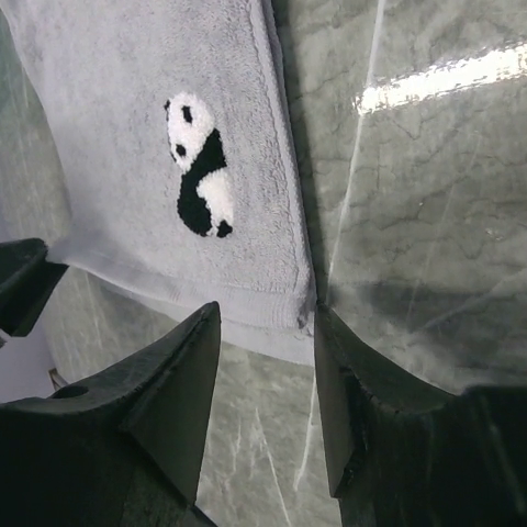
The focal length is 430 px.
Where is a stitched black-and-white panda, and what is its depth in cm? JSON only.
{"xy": [204, 202], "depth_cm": 20.3}
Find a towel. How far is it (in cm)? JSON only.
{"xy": [160, 93], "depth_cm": 20.4}
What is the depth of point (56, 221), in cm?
43.2
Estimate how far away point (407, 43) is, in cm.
11.6
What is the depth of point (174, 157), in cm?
21.2
